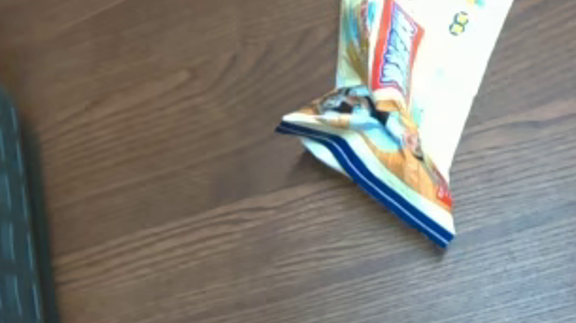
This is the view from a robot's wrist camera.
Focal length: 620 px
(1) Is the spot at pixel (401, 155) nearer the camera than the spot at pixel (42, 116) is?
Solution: yes
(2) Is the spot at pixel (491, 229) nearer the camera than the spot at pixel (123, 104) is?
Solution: yes
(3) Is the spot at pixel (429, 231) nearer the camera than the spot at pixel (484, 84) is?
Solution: yes
